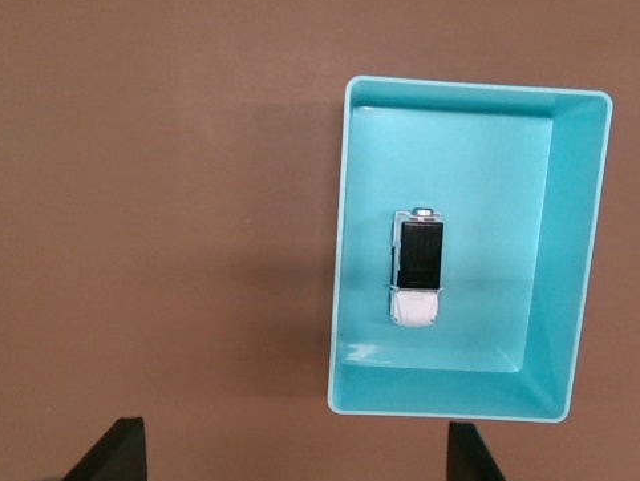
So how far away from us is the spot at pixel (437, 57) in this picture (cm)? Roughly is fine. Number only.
54
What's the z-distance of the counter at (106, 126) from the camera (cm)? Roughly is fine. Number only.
56
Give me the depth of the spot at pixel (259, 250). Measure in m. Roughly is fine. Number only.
0.58
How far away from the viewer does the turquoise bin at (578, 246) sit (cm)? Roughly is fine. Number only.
49
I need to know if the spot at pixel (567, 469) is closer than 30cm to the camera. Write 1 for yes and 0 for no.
0
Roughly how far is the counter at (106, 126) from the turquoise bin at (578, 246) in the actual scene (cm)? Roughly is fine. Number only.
50
